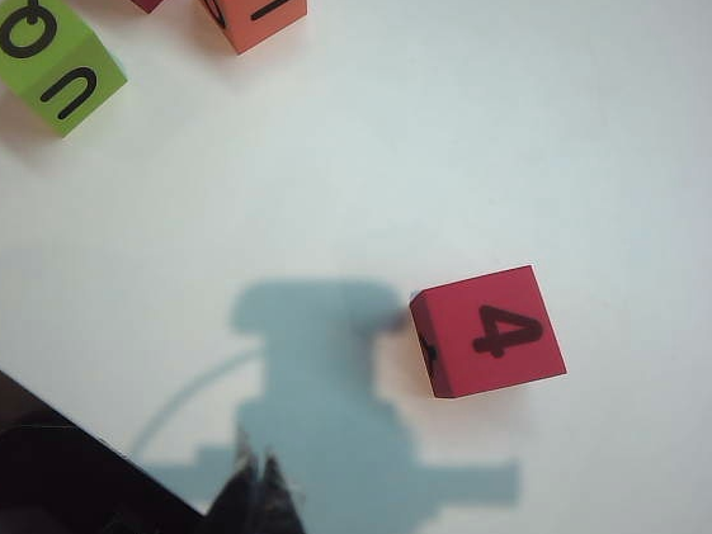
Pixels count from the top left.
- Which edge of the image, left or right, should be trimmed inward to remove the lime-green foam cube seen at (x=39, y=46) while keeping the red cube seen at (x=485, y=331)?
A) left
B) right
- A
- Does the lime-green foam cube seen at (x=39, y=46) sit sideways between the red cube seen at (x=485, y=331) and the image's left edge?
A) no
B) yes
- B
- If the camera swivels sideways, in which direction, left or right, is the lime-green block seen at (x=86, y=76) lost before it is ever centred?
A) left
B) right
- B
